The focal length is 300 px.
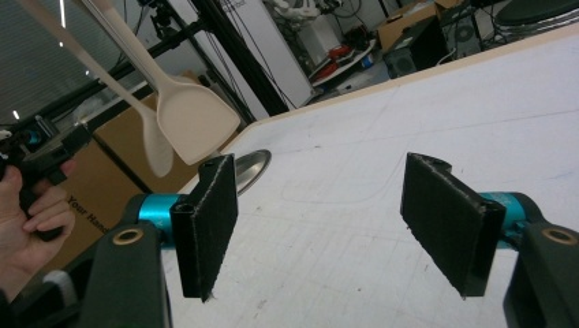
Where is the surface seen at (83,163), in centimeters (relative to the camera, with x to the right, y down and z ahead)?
(-118.1, -0.3, 169.1)

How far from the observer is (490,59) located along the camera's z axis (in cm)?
32.9

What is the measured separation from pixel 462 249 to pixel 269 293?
193 millimetres

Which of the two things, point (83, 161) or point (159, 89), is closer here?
point (159, 89)

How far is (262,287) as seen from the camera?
24.7 cm

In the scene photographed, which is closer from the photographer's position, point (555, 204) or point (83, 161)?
point (555, 204)

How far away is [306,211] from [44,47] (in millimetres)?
2958

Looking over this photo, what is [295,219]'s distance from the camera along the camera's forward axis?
300 millimetres

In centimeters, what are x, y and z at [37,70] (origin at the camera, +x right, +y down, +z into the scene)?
(-195.3, -72.4, 228.0)

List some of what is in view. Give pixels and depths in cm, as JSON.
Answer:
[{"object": "spatula", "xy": [194, 116], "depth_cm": 40.3}]

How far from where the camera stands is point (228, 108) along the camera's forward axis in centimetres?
42.1

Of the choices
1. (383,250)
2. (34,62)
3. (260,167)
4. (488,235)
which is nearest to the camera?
(488,235)

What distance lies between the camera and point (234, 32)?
148.3cm

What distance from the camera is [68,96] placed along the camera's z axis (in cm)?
109.1

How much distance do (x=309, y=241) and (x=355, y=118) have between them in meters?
0.214

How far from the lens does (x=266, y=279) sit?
9.92 inches

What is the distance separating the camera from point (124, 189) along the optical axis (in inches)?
71.37

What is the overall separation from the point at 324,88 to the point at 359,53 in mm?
477
